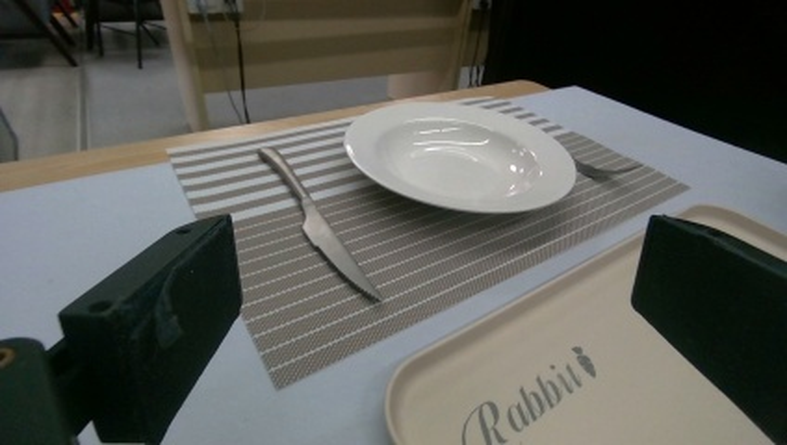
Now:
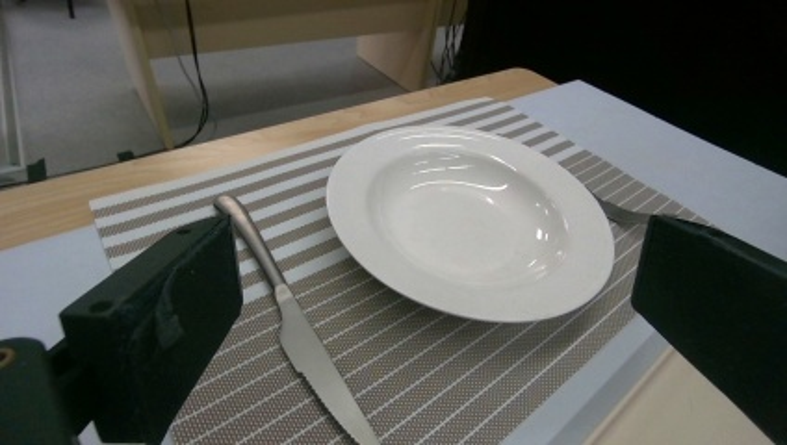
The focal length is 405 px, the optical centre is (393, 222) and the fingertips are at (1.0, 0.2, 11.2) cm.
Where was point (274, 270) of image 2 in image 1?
[302, 191]
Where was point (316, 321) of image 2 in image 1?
[331, 222]
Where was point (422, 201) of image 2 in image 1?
[420, 150]
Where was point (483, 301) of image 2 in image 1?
[464, 200]
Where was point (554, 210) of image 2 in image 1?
[526, 152]
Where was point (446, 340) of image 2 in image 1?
[438, 237]
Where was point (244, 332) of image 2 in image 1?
[275, 227]
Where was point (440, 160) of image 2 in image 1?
[437, 125]
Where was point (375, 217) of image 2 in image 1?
[383, 159]
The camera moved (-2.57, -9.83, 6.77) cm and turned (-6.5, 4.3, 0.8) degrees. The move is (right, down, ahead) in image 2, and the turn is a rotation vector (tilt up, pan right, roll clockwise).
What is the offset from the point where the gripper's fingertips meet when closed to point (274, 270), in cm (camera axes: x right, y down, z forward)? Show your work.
Match in image 1: (302, 191)
Lens distortion: small
With the camera's turn undone = (302, 191) rotated by (6.5, -4.3, -0.8) degrees = (267, 145)
Disparity in y = 145 − 270 = -125 px
Pixels from centre = 145 − 222 = -77 px
Depth = (focal length × move down − pixels from centre × move ahead) ÷ disparity = (405 × (-9.83) − (-77) × 6.77) ÷ (-125) = (-3981.15 − (-521.29)) ÷ (-125) = -3459.86 ÷ (-125) = 27.7 cm
Right of the camera = (x − centre x) × depth ÷ focal length = (274 − 393) × 27.7 ÷ 405 = -8.1 cm
Down from the camera = (y − centre y) × depth ÷ focal length = (270 − 222) × 27.7 ÷ 405 = 3.3 cm
From the fingertips = (right, down, depth) − fingertips = (-8.1, 3.3, 27.7) − (1.0, 0.2, 11.2) = (-9.1, 3.1, 16.5) cm
Between the fingers? no
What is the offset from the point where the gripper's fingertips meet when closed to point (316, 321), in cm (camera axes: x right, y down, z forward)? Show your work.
Match in image 1: (331, 222)
Lens distortion: small
With the camera's turn undone = (331, 222) rotated by (6.5, -4.3, -0.8) degrees = (299, 177)
Disparity in y = 177 − 321 = -144 px
Pixels from centre = 177 − 222 = -45 px
Depth = (focal length × move down − pixels from centre × move ahead) ÷ disparity = (405 × (-9.83) − (-45) × 6.77) ÷ (-144) = (-3981.15 − (-304.65)) ÷ (-144) = -3676.5 ÷ (-144) = 25.5 cm
Right of the camera = (x − centre x) × depth ÷ focal length = (316 − 393) × 25.5 ÷ 405 = -4.8 cm
Down from the camera = (y − centre y) × depth ÷ focal length = (321 − 222) × 25.5 ÷ 405 = 6.2 cm
From the fingertips = (right, down, depth) − fingertips = (-4.8, 6.2, 25.5) − (1.0, 0.2, 11.2) = (-5.8, 6.0, 14.3) cm
Between the fingers? no
